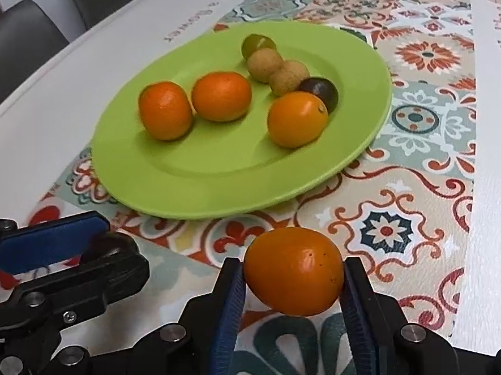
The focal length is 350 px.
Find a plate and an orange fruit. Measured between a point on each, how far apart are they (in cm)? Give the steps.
Plate: pixel (228, 168), depth: about 20.9 cm
Orange fruit: pixel (291, 268), depth: about 10.5 cm
Gap across the image: about 5.0 cm
Depth gap = 20.9 - 10.5 = 10.4 cm
Distance = sqrt(gap across the image^2 + depth gap^2) = sqrt(5.0^2 + 10.4^2) = 11.5 cm
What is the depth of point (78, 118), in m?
0.300
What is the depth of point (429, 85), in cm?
24.7
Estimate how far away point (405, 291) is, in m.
0.148
